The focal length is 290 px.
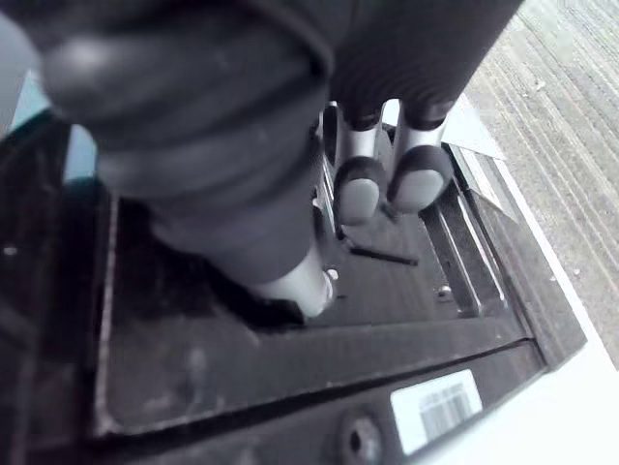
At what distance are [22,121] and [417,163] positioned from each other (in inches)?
4.38

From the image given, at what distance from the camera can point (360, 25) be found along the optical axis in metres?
0.057

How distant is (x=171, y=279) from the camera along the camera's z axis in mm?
64

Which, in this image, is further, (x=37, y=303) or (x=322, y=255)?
(x=322, y=255)

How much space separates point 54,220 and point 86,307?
0.024 meters

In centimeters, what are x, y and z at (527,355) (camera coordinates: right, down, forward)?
(14.6, 7.2, 18.9)

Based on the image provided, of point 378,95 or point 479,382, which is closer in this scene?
point 378,95

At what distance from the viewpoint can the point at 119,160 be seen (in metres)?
0.042

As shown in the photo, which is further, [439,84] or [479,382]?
[479,382]

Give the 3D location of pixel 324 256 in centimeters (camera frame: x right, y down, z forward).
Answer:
(1.1, 0.6, 14.5)

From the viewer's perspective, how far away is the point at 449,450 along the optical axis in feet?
0.372

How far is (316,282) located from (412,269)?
12.0 centimetres

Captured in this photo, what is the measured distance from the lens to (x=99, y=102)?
0.131 ft

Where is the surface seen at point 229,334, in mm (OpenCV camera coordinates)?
(-17, 21, 68)

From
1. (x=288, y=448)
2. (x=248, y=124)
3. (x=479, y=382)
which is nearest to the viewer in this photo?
(x=248, y=124)

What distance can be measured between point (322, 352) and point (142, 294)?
2.02 inches

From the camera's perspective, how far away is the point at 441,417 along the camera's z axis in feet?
0.349

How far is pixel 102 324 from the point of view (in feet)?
0.183

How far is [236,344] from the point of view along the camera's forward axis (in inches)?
2.66

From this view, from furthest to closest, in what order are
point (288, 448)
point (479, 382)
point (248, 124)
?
point (479, 382) > point (288, 448) > point (248, 124)

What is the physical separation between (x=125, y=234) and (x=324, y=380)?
6.2 centimetres

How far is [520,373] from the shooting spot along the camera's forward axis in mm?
176

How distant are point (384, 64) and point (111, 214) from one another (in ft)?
0.229
